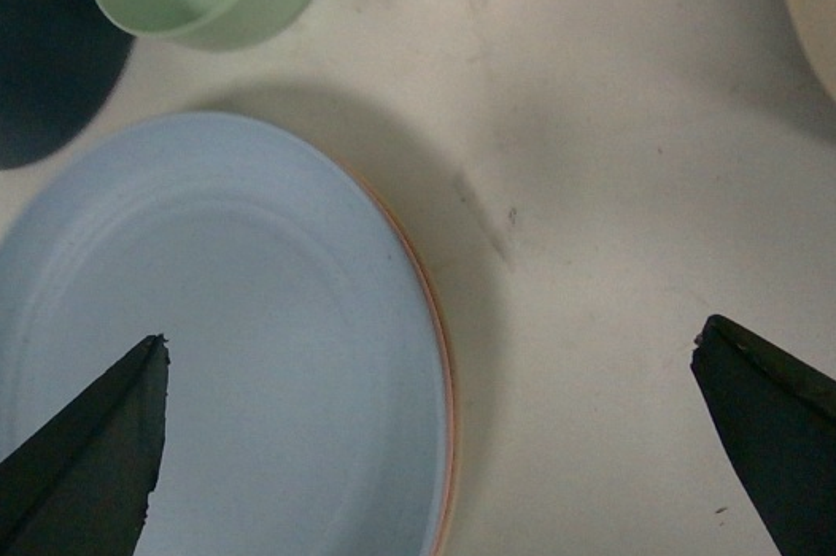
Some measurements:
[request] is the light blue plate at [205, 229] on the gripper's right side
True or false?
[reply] false
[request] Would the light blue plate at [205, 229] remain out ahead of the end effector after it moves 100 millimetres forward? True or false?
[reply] true
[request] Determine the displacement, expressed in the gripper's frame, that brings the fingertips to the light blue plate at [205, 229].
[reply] 73 millimetres to the left, 82 millimetres down, 157 millimetres forward
